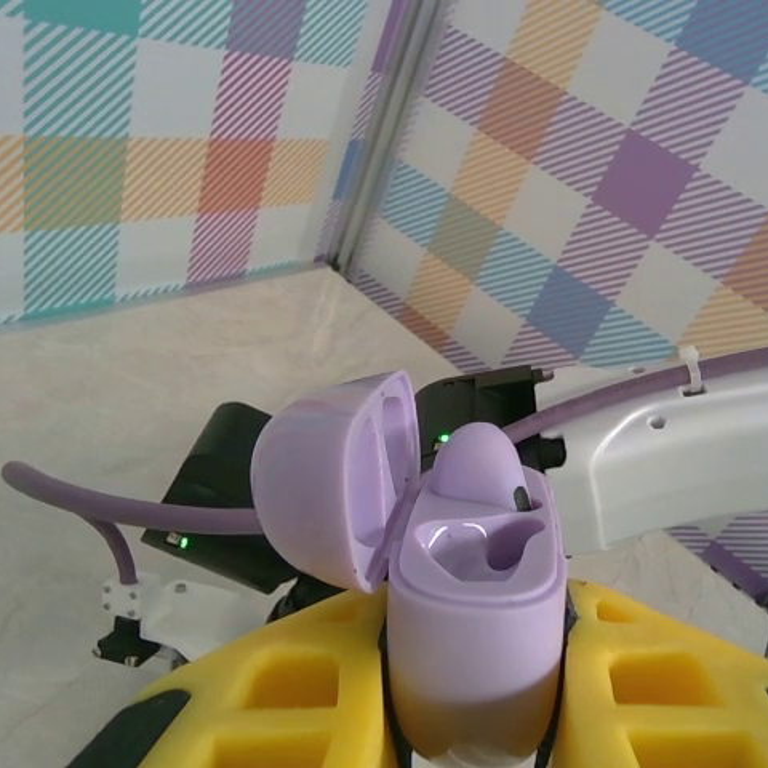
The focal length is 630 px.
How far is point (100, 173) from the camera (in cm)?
57.3
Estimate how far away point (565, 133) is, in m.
0.728
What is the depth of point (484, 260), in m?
0.835
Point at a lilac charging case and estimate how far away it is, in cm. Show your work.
Position in the image: (471, 564)
Opposite edges: (325, 392), (550, 715)
Span in pixels = sqrt((550 - 325)^2 + (715 - 392)^2) = 394 px
Physical span: about 4.6 cm
Depth = focal length * physical span / span in pixels = 630 * 4.6 / 394 = 7.4 cm
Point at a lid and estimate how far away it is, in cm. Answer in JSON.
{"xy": [336, 460], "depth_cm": 6.9}
